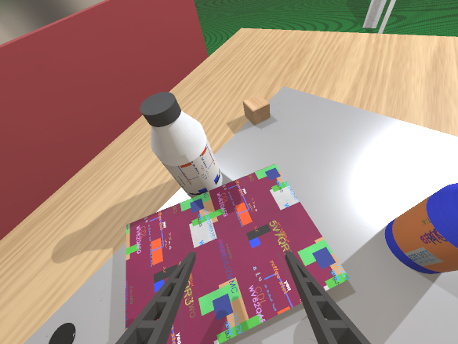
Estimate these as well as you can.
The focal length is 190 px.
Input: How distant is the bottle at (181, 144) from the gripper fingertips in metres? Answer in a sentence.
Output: The bottle at (181, 144) sits 0.101 meters from the gripper's fingertips.
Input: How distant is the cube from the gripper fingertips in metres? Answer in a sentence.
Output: The cube sits 0.212 meters from the gripper's fingertips.
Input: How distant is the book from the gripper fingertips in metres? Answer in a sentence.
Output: The book sits 0.057 meters from the gripper's fingertips.
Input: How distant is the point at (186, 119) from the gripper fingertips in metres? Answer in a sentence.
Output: The point at (186, 119) sits 0.119 meters from the gripper's fingertips.
